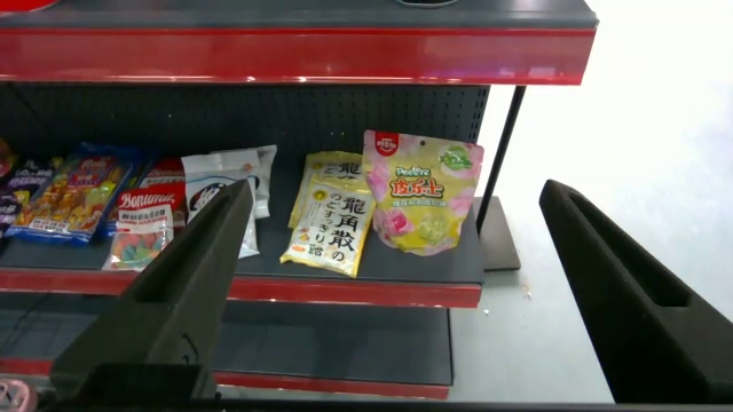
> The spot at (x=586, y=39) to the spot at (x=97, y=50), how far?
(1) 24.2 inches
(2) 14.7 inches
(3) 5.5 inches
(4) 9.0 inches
2
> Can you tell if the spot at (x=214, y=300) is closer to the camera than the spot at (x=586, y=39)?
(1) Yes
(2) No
1
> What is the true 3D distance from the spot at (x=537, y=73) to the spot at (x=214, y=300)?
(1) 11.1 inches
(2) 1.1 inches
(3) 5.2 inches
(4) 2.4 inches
1
